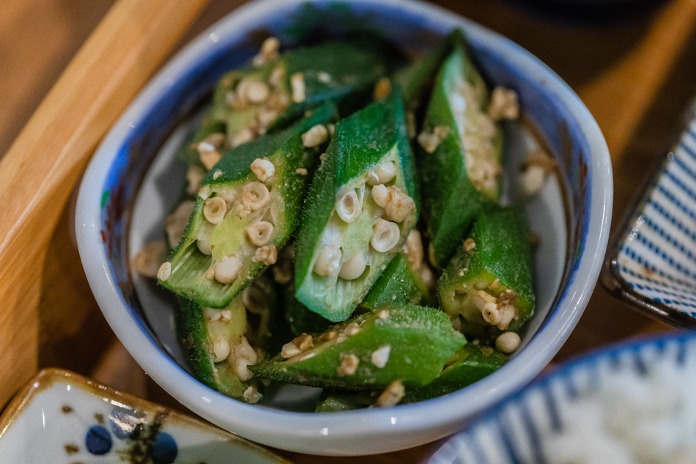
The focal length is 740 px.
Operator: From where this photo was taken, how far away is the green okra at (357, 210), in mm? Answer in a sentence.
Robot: Along the camera's viewing axis, the green okra at (357, 210) is 112 mm out.
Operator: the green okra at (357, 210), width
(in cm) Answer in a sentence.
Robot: The width of the green okra at (357, 210) is 1.6 cm.
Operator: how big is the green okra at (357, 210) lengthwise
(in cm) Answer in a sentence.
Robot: The overall length of the green okra at (357, 210) works out to 3.6 cm.
